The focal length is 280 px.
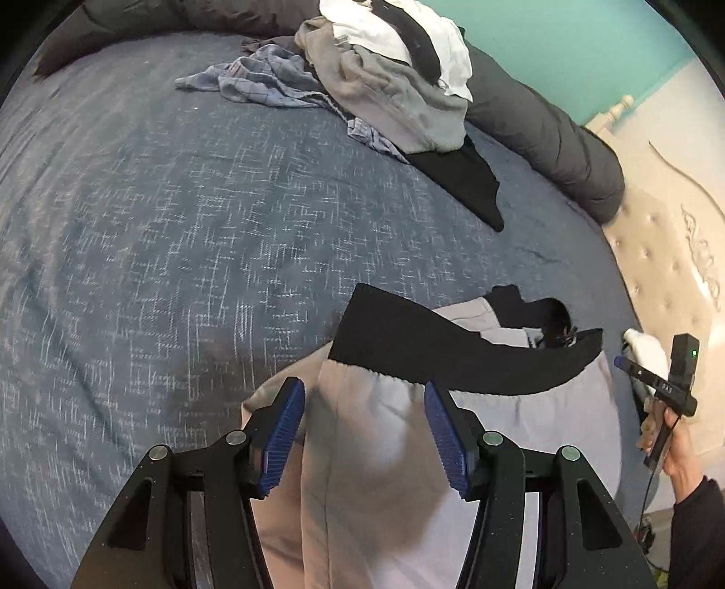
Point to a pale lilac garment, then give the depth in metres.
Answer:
(376, 453), 0.120 metres

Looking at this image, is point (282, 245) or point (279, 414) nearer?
point (279, 414)

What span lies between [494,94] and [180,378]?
0.73m

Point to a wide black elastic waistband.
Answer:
(453, 354)

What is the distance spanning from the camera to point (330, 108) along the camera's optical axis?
0.25 meters

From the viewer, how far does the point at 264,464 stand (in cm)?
6.7

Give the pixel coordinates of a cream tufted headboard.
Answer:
[671, 254]

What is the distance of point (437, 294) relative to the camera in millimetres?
218

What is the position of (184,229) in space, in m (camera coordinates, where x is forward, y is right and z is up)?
(0.137, -0.107, 0.048)

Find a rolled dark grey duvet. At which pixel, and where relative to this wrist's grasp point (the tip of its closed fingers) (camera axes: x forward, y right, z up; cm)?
(544, 136), offset (40.4, 48.7, 50.4)

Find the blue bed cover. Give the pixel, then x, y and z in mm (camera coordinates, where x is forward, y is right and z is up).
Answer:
(181,227), at (137, -108, 49)

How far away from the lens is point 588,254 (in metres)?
0.59

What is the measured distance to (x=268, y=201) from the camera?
0.17m

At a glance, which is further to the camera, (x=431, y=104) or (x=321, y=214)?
(x=431, y=104)

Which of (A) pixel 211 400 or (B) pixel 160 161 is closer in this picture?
(A) pixel 211 400

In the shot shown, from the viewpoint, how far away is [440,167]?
0.29 metres

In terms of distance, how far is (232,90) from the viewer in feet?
0.61

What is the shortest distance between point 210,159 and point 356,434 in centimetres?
20.3

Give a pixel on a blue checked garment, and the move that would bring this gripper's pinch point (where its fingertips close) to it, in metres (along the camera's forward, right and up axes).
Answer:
(263,82), offset (0.069, -0.101, 0.263)

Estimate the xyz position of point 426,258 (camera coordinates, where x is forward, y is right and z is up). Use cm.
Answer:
(22.8, 5.2, 4.3)

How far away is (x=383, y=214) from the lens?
222mm

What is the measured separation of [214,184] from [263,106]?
12.1 cm

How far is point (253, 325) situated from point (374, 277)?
0.09 m
